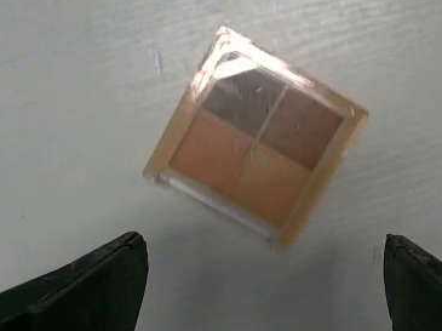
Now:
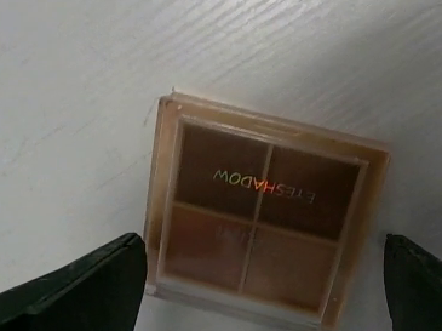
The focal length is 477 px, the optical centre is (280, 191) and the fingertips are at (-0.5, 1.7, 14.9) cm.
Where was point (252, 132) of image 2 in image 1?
[276, 73]
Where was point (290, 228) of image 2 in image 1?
[281, 151]
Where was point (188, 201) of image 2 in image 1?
[211, 111]
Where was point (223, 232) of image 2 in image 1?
[231, 141]
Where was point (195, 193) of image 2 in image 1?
[219, 106]
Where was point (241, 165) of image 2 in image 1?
[261, 93]
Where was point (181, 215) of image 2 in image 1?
[202, 121]
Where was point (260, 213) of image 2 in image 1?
[262, 135]
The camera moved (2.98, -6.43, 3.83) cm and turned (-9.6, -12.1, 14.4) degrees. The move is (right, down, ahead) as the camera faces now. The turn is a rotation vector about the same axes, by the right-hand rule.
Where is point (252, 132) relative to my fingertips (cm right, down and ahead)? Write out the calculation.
Match in image 1: (276, 73)
Lens distortion: small
With the camera's turn undone = (276, 73) rotated by (9.6, 12.1, -14.4) degrees = (338, -26)
Parallax in y = -26 - 132 = -158 px
Pixels from centre = -26 - 191 = -217 px
Depth = (focal length * move down - pixels from centre * move ahead) / parallax = (477 * (-6.43) - (-217) * 3.83) / (-158) = (-3067.11 - (-831.11)) / (-158) = -2236 / (-158) = 14.2 cm
Right of the camera = (x - centre x) * depth / focal length = (252 - 280) * 14.2 / 477 = -0.8 cm
Down from the camera = (y - centre y) * depth / focal length = (132 - 191) * 14.2 / 477 = -1.8 cm
Offset = (right, down, depth) - fingertips = (-0.8, -1.8, 14.2) - (-0.5, 1.7, 14.9) = (-0.3, -3.5, -0.7) cm
Would the fingertips close on that exact spot? no
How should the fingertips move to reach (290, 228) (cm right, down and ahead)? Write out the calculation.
Match in image 1: (281, 151)
Lens distortion: small
With the camera's turn undone = (281, 151) rotated by (9.6, 12.1, -14.4) degrees = (363, 55)
Parallax in y = 55 - 228 = -173 px
Pixels from centre = 55 - 191 = -136 px
Depth = (focal length * move down - pixels from centre * move ahead) / parallax = (477 * (-6.43) - (-136) * 3.83) / (-173) = (-3067.11 - (-520.88)) / (-173) = -2546.23 / (-173) = 14.7 cm
Right of the camera = (x - centre x) * depth / focal length = (290 - 280) * 14.7 / 477 = 0.3 cm
Down from the camera = (y - centre y) * depth / focal length = (228 - 191) * 14.7 / 477 = 1.1 cm
Offset = (right, down, depth) - fingertips = (0.3, 1.1, 14.7) - (-0.5, 1.7, 14.9) = (0.8, -0.6, -0.2) cm
Would the fingertips close on that exact spot? yes
